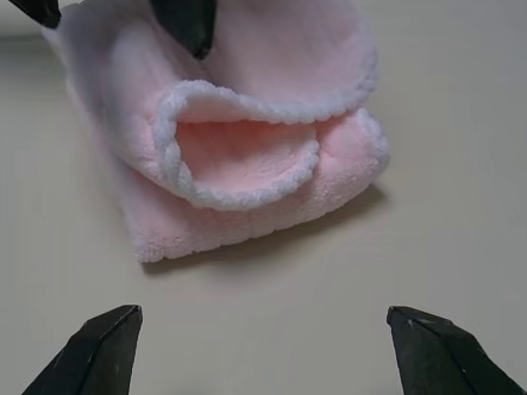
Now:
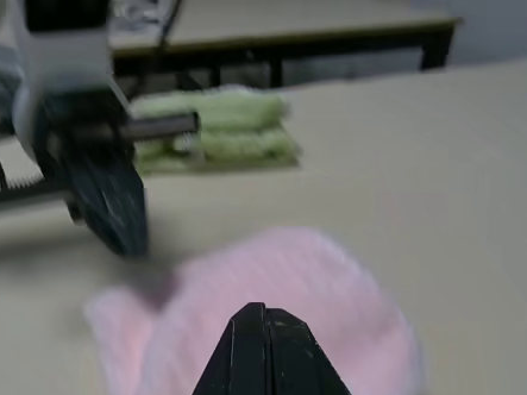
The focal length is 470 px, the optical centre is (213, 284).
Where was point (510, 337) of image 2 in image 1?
[452, 83]
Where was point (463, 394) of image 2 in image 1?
[404, 122]
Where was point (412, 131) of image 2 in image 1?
out of view
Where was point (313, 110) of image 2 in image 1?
out of view
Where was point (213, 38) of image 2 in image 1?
out of view
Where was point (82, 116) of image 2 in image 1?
out of view
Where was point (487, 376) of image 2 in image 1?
[426, 111]
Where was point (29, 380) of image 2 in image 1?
out of view
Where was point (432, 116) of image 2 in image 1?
out of view
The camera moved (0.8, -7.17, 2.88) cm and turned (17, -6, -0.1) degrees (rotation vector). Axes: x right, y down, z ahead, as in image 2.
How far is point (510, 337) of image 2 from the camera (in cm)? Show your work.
Match in image 1: (452, 83)
Lens distortion: small
With the camera's turn undone = (452, 83) rotated by (-17, 6, 0.1) degrees = (496, 227)
Disparity in y = 227 - 337 = -110 px
Pixels from centre = 227 - 284 = -57 px
Depth = (focal length · move down - pixels from centre · move ahead) / disparity = (470 · (-7.17) - (-57) · 2.88) / (-110) = (-3369.9 - (-164.16)) / (-110) = -3205.74 / (-110) = 29.1 cm
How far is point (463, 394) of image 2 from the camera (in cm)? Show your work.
Match in image 1: (404, 122)
Lens distortion: small
With the camera's turn undone = (404, 122) rotated by (-17, 6, 0.1) degrees = (452, 264)
Disparity in y = 264 - 394 = -130 px
Pixels from centre = 264 - 284 = -20 px
Depth = (focal length · move down - pixels from centre · move ahead) / disparity = (470 · (-7.17) - (-20) · 2.88) / (-130) = (-3369.9 - (-57.6)) / (-130) = -3312.3 / (-130) = 25.5 cm
